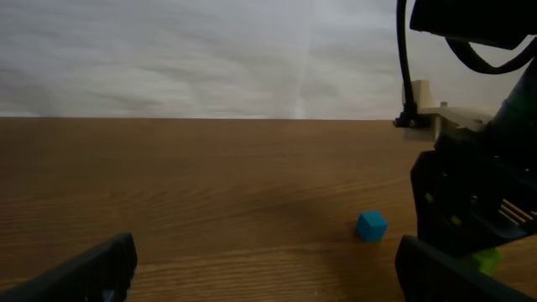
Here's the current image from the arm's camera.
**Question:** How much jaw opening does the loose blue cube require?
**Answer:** 3.8 centimetres, roughly.

